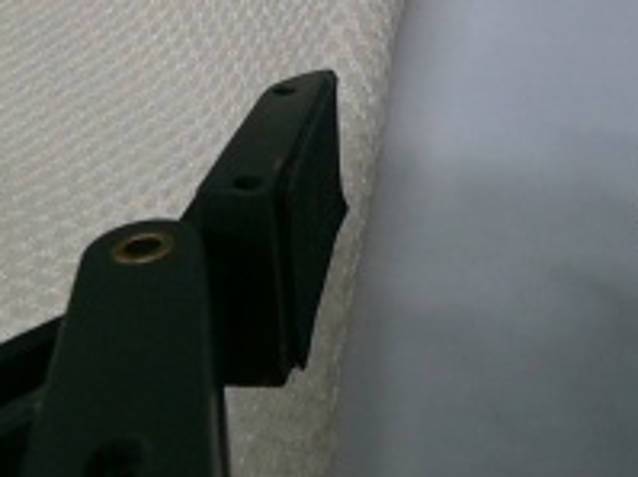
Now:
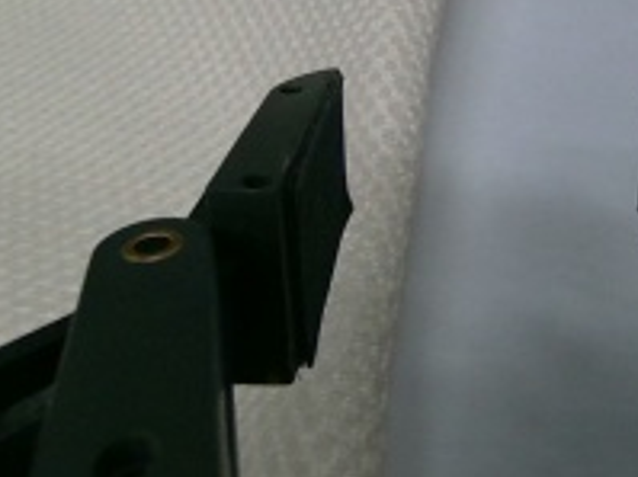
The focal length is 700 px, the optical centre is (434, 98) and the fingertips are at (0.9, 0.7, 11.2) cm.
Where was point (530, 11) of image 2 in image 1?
out of view
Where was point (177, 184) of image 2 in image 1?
[118, 161]
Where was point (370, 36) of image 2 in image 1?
[328, 3]
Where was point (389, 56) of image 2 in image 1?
[348, 24]
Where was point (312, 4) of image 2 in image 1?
out of view
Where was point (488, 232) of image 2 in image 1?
[456, 214]
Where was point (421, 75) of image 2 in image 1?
[383, 44]
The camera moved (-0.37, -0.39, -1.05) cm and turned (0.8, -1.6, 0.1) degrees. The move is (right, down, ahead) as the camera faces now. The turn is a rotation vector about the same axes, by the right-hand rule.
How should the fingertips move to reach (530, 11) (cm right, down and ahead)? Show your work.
In image 1: out of view, so can't triangulate
Estimated depth: about 18.0 cm
Right of the camera = (x - centre x) * depth / focal length = (530 - 434) * 18.0 / 700 = 2.5 cm
Down from the camera = (y - centre y) * depth / focal length = (11 - 98) * 18.0 / 700 = -2.2 cm
Offset = (right, down, depth) - fingertips = (2.5, -2.2, 18.0) - (0.9, 0.7, 11.2) = (1.6, -2.9, 6.8) cm
Would the fingertips close on that exact spot? no
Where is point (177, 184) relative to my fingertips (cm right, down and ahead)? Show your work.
In image 1: (118, 161)
Lens distortion: small
Corrected for the turn = (118, 161) rotated by (-0.8, 1.6, -0.1) degrees = (141, 171)
Disparity in x = 141 - 177 = -36 px
Pixels from centre = 141 - 434 = -293 px
Depth = (focal length * move right - pixels from centre * move ahead) / disparity = (700 * (-0.37) - (-293) * (-1.05)) / (-36) = (-259 - 307.65) / (-36) = -566.65 / (-36) = 15.7 cm
Right of the camera = (x - centre x) * depth / focal length = (177 - 434) * 15.7 / 700 = -5.8 cm
Down from the camera = (y - centre y) * depth / focal length = (184 - 98) * 15.7 / 700 = 1.9 cm
Offset = (right, down, depth) - fingertips = (-5.8, 1.9, 15.7) - (0.9, 0.7, 11.2) = (-6.7, 1.2, 4.5) cm
Would the fingertips close on that exact spot? no
